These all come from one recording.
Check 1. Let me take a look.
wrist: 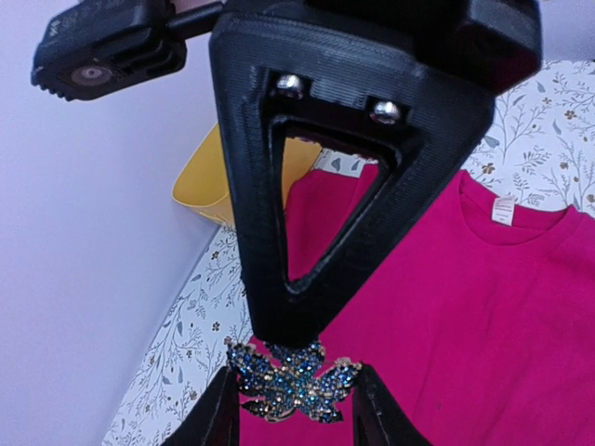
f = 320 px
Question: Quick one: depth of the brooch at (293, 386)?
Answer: I'd estimate 88 millimetres.

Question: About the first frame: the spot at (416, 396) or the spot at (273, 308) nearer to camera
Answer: The spot at (273, 308), I think.

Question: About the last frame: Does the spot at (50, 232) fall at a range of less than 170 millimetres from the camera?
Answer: Nope

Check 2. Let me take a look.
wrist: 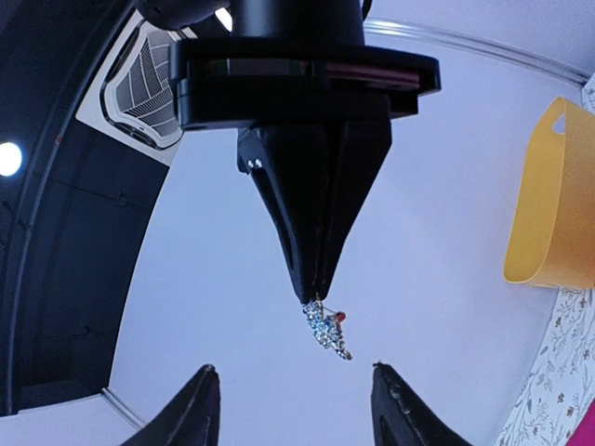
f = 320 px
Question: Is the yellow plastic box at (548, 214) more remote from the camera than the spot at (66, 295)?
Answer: Nope

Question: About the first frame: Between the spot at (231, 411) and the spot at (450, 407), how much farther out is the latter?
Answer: Roughly 171 millimetres.

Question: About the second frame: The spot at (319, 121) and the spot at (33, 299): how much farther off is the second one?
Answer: My estimate is 1853 millimetres.

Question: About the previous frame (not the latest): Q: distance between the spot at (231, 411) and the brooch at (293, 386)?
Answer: About 26 millimetres.

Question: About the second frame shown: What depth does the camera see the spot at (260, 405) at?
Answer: Close to 606 millimetres.

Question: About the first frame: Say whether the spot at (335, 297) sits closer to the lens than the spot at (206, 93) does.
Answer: Yep

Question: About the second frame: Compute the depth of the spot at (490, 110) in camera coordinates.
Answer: The camera is 564 millimetres from the spot at (490, 110).

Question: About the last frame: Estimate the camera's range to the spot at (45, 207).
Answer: 1947 millimetres from the camera.

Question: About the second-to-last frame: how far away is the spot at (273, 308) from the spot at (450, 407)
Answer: Roughly 269 millimetres.

